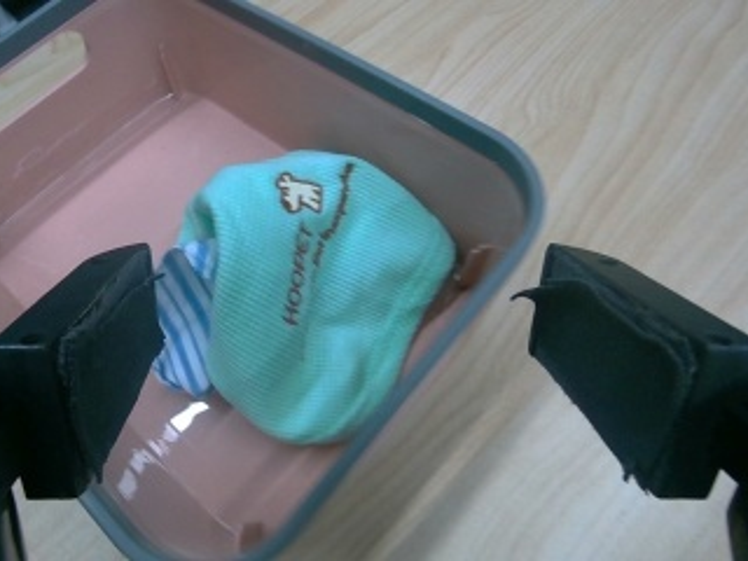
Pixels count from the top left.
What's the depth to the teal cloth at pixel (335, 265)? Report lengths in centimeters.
24.3 centimeters
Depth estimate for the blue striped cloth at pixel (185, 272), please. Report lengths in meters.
0.213 meters
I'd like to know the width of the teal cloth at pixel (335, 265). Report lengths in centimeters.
11.9 centimeters
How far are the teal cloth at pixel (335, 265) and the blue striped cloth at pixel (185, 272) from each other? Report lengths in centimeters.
7.1 centimeters
